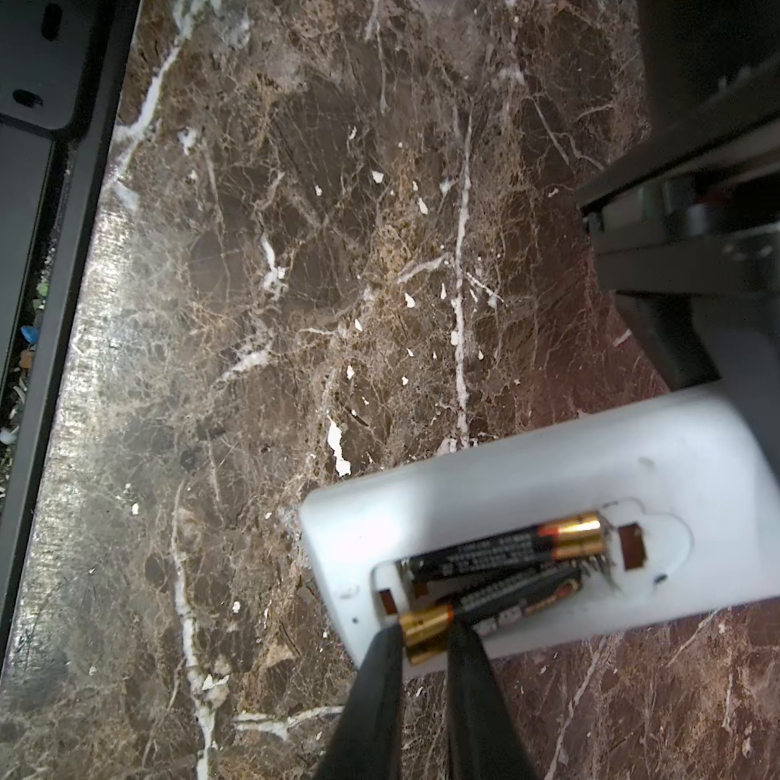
The distance from the camera to the remote control at [580, 473] comes out to 4in.
Compared with the jaws, the remote control at [580, 473] is off to the right.
